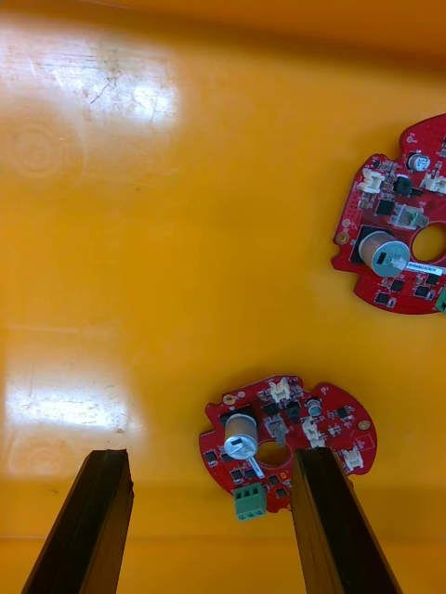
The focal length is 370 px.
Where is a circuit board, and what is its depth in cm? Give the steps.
Pixel: (339, 421)
Edge pixels: (209, 471), (361, 404)
Size in pixels = √((361 − 209)² + (471 − 404)²) = 166 px
Real size ≈ 8.8 cm
Depth = focal length × real size ÷ size in pixels = 370 × 8.8 ÷ 166 = 19.6 cm
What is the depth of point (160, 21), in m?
0.136
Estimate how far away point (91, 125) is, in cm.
14.5
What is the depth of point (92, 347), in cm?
17.5
